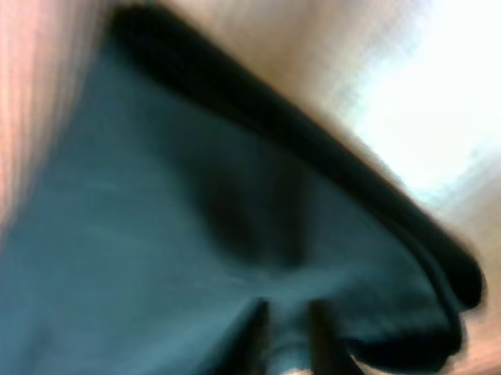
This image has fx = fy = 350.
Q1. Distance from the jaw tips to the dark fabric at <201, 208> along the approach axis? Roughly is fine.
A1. 1in.

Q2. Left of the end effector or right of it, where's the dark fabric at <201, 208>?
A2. Left.

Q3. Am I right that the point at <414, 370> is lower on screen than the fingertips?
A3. Yes.

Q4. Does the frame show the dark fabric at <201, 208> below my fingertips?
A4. No.

